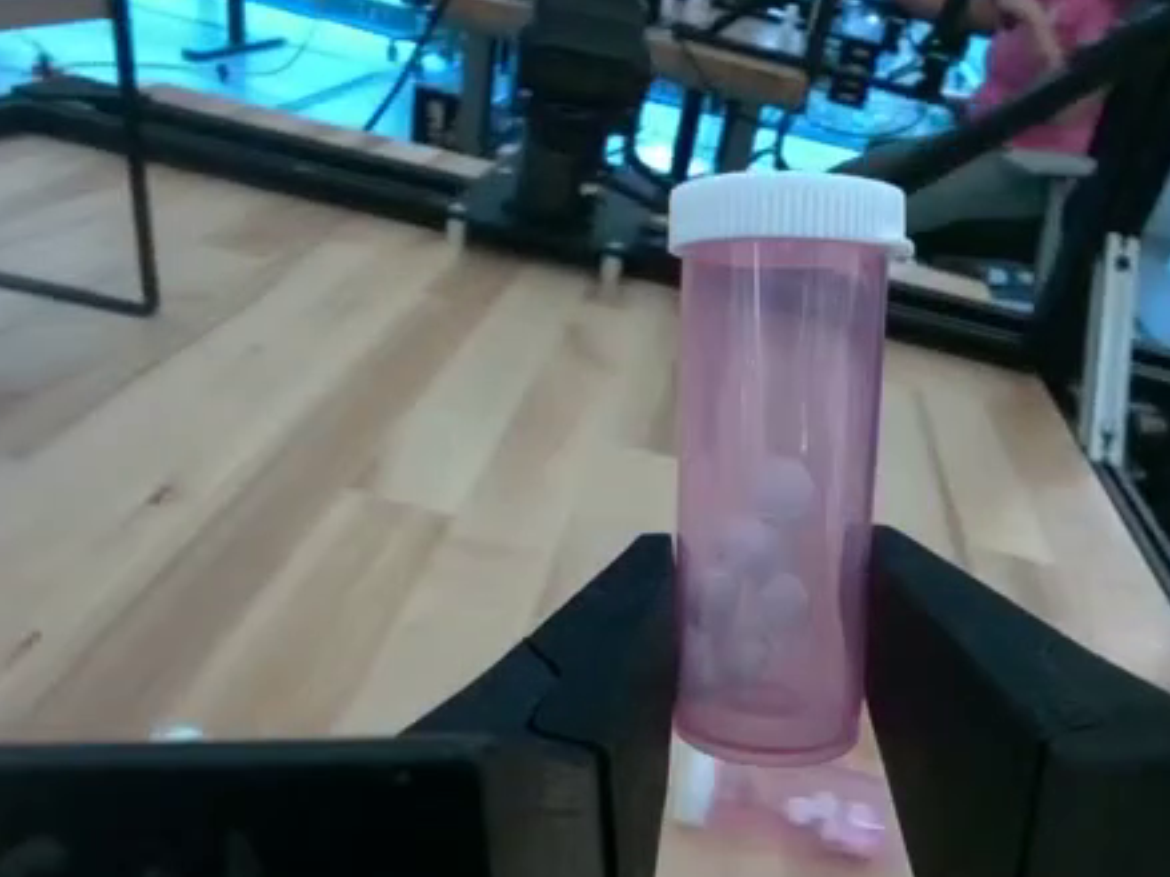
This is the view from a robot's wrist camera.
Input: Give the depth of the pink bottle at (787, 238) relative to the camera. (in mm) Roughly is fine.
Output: about 88 mm
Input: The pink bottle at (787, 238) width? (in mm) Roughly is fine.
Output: about 21 mm
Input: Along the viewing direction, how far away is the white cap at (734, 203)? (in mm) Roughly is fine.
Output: about 87 mm
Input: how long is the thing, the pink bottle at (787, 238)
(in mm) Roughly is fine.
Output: about 61 mm
